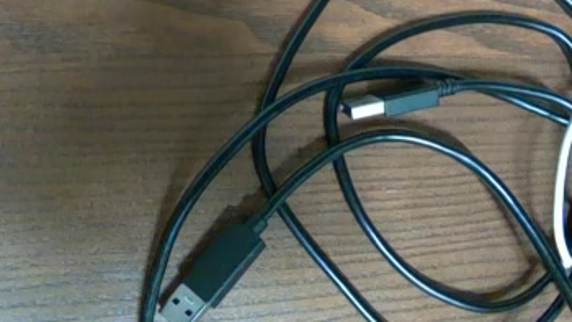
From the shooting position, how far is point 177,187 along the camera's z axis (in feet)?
0.58

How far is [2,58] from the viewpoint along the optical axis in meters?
0.17

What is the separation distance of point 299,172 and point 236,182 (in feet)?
0.07

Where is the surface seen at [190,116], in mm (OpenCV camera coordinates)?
(-33, -15, 181)

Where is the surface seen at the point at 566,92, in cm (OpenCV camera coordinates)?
(11.9, -2.9, 22.9)

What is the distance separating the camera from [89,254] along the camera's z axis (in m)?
0.17

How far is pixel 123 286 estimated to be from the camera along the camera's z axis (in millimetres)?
169

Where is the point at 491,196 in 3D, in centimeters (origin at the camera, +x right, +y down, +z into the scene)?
(8.2, 1.5, 21.3)

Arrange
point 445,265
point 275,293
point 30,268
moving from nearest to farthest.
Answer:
point 30,268 < point 275,293 < point 445,265

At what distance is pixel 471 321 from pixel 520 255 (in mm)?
34

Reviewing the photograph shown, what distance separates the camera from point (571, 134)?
221 mm

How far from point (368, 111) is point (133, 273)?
99mm

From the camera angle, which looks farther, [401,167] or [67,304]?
[401,167]

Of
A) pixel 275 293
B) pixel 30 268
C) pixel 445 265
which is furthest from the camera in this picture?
pixel 445 265

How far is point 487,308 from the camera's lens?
20.4cm

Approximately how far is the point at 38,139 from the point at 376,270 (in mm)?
125

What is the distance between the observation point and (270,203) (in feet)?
0.59

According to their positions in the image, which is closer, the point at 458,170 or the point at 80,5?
the point at 80,5

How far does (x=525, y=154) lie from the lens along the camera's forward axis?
220 mm

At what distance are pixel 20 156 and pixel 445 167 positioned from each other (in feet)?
0.50

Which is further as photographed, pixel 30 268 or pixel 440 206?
pixel 440 206

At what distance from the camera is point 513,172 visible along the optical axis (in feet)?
0.71

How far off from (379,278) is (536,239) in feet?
0.21
